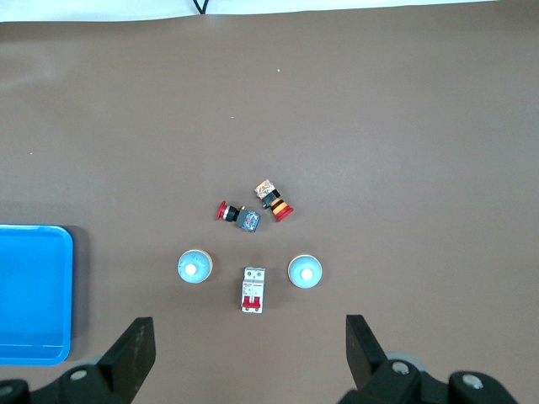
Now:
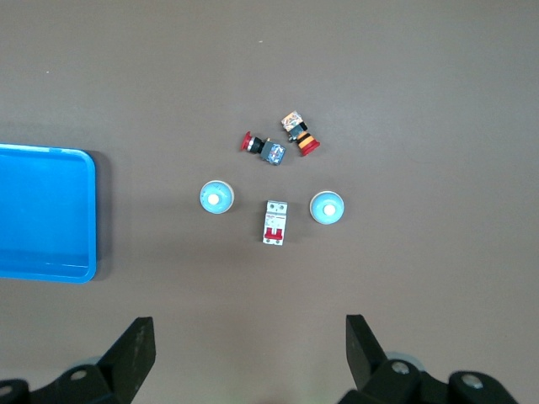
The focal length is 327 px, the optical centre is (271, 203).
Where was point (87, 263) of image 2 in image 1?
[61, 341]
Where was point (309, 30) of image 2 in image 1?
[276, 106]
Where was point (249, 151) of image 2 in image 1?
[225, 219]
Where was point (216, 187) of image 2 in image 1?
[193, 256]
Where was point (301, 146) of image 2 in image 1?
[275, 212]
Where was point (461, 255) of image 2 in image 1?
[444, 312]
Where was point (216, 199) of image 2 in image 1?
[194, 269]
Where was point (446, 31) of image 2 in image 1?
[402, 101]
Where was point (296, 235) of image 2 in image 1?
[275, 300]
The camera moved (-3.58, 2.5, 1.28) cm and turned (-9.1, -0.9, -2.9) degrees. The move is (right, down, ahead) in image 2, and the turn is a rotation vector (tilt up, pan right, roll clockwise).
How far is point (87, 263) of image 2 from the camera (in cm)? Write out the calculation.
In image 1: (61, 341)
Lens distortion: small
Corrected for the turn = (61, 341) rotated by (9.1, 0.9, 2.9) degrees = (73, 272)
Parallax in x = 73 - 87 = -14 px
Pixels from centre = 73 - 271 = -198 px
Depth = (focal length * move right - pixels from centre * move ahead) / parallax = (327 * (-3.58) - (-198) * 1.28) / (-14) = (-1170.66 - (-253.44)) / (-14) = -917.22 / (-14) = 65.5 cm
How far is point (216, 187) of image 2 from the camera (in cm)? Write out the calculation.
In image 1: (193, 256)
Lens distortion: small
Corrected for the turn = (193, 256) rotated by (9.1, 0.9, 2.9) degrees = (198, 200)
Parallax in x = 198 - 216 = -18 px
Pixels from centre = 198 - 271 = -73 px
Depth = (focal length * move right - pixels from centre * move ahead) / parallax = (327 * (-3.58) - (-73) * 1.28) / (-18) = (-1170.66 - (-93.44)) / (-18) = -1077.22 / (-18) = 59.8 cm
